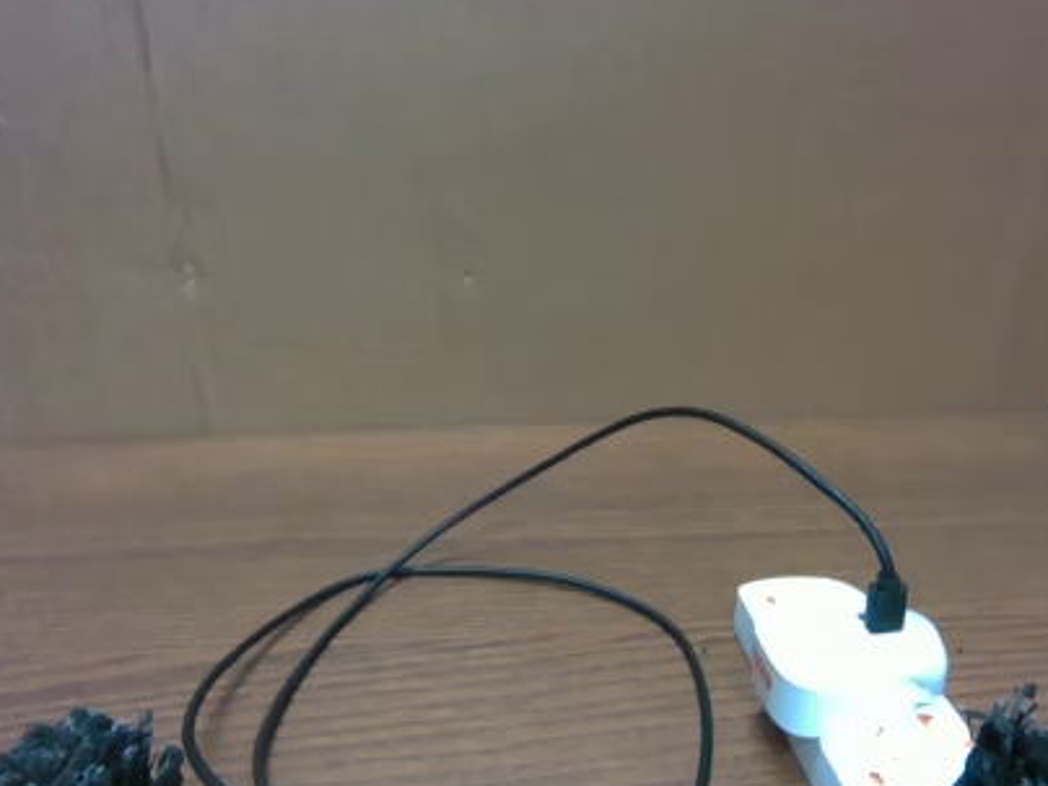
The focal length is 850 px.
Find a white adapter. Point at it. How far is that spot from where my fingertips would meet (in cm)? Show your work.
Where the fingertips would meet: pixel (559, 762), depth ~ 9.5 cm
White adapter: pixel (846, 680), depth ~ 30.6 cm
Ahead = object depth - fingertip depth = 30.6 - 9.5 = 21.1 cm
Right of the fingertips ~ 10.5 cm
Down from the fingertips ~ 4.8 cm
Total distance = sqrt(ahead**2 + right**2 + down**2) = sqrt(21.1**2 + 10.5**2 + 4.8**2) = 24.1 cm
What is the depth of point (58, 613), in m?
0.424
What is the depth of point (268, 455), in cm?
59.3
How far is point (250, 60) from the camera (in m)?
0.524
